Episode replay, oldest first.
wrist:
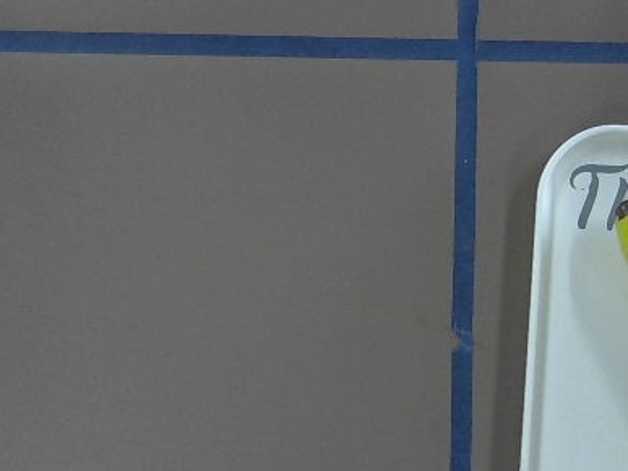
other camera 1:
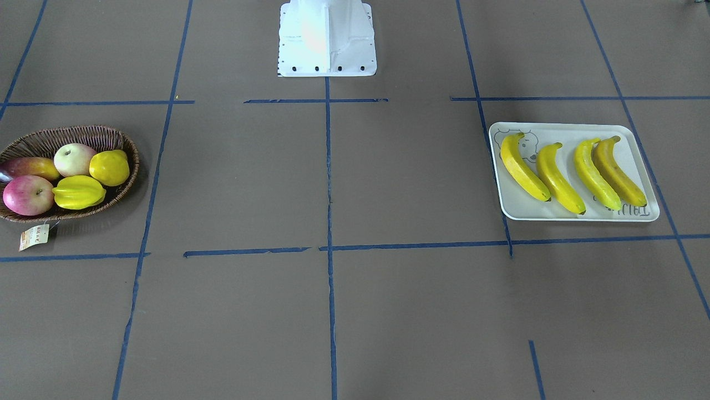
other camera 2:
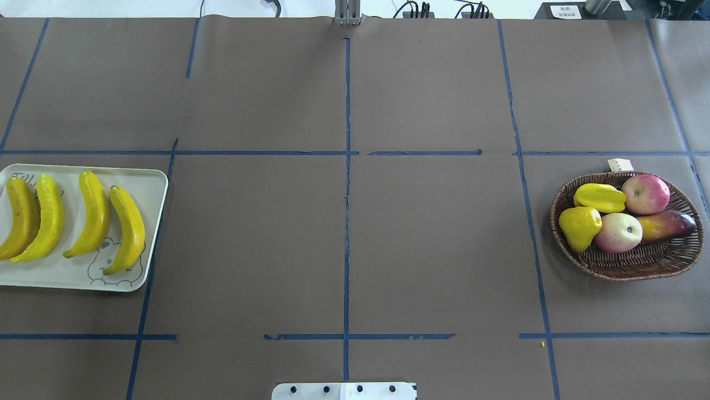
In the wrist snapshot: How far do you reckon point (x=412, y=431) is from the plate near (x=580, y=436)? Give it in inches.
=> About 3.1 in
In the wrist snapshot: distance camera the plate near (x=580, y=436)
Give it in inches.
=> About 13.8 in
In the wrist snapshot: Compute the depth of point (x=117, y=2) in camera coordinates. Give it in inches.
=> About 14.0 in
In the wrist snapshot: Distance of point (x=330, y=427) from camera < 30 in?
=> Yes
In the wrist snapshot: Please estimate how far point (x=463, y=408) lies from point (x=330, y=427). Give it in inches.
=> About 2.5 in
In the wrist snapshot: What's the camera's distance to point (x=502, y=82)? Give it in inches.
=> About 13.7 in
